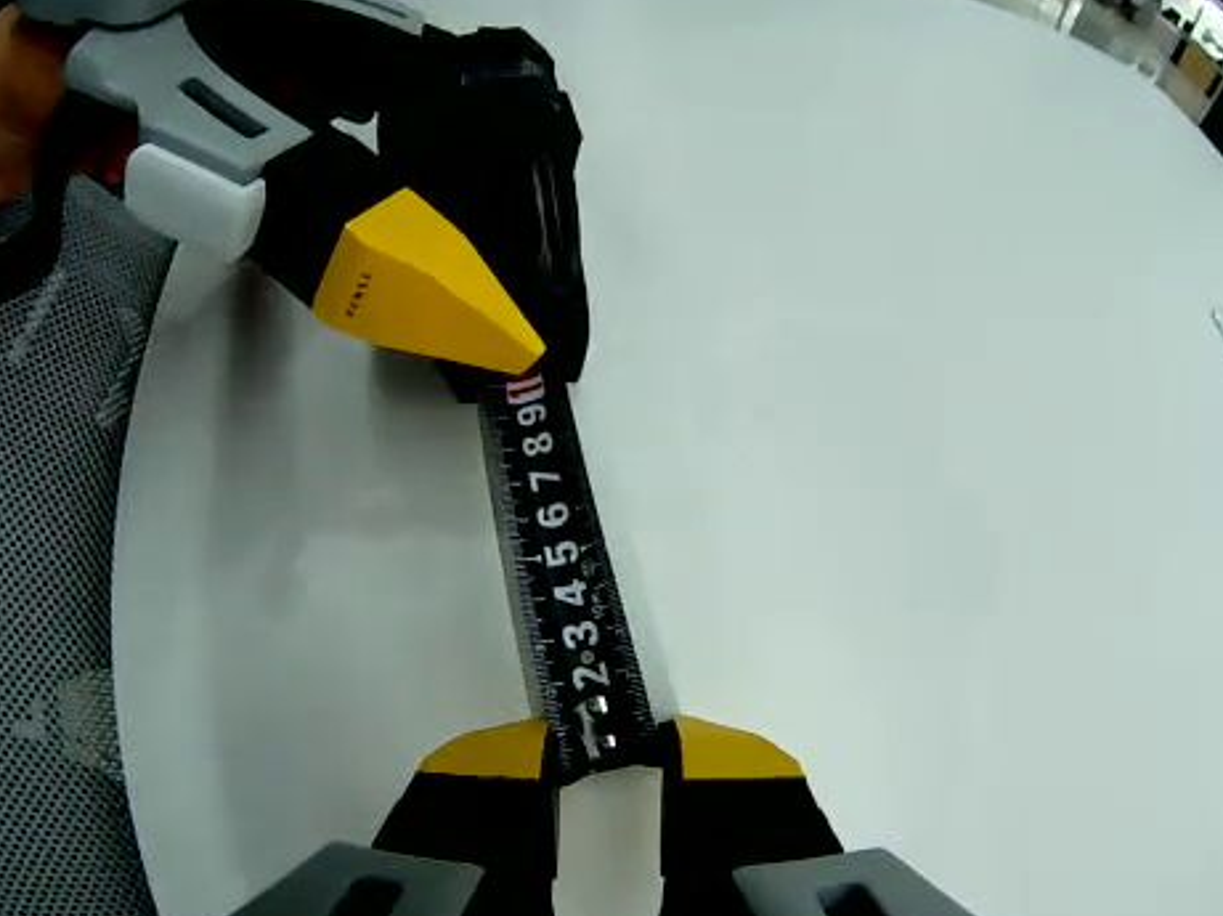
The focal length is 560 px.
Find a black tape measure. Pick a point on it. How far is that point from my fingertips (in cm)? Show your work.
Where the fingertips would meet: pixel (627, 698), depth ≈ 12.5 cm
Black tape measure: pixel (566, 601), depth ≈ 11.6 cm
Ahead = object depth − fingertip depth = 11.6 − 12.5 = -0.9 cm
Right of the fingertips ≈ -1.3 cm
Down from the fingertips ≈ -2.8 cm
Total distance = √(ahead² + right² + down²) = √((-0.9)² + (-1.3)² + (-2.8)²) = 3.2 cm
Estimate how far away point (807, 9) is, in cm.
29.4
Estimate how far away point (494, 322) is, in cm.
11.5
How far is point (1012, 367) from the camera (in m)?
0.17
